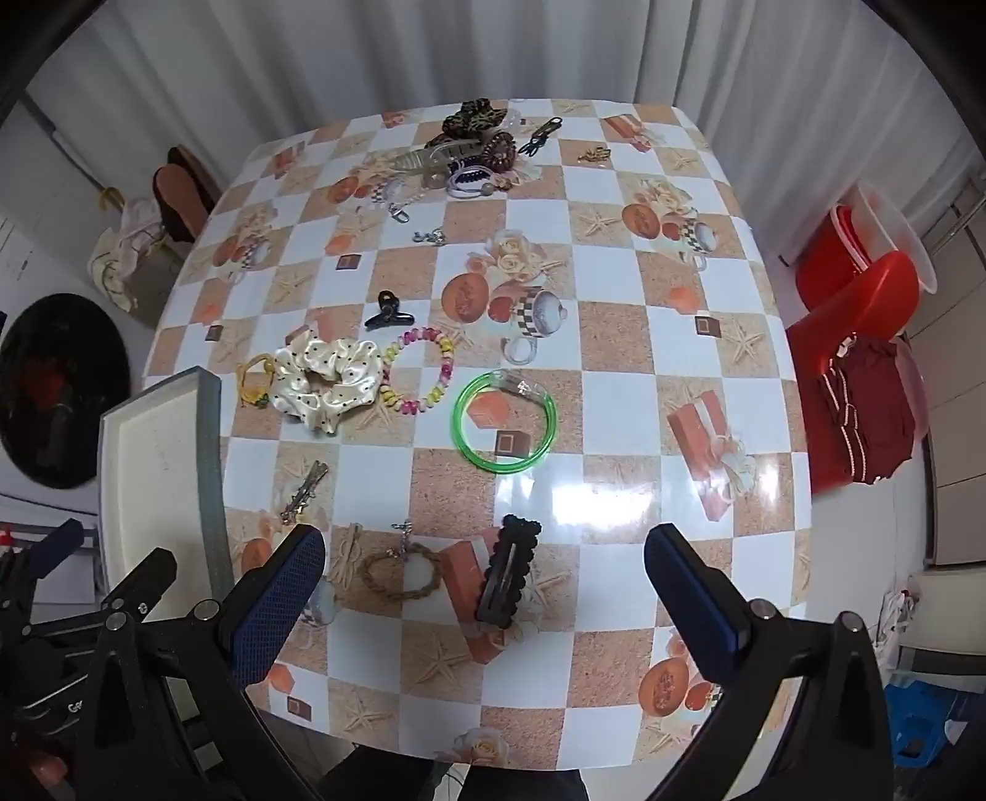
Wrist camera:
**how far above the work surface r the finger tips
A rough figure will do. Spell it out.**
one hundred forty-three millimetres

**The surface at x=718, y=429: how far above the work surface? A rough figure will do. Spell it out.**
zero millimetres

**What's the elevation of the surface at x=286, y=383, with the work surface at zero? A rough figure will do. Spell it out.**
forty-five millimetres

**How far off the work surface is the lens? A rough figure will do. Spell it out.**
two hundred seventy-seven millimetres

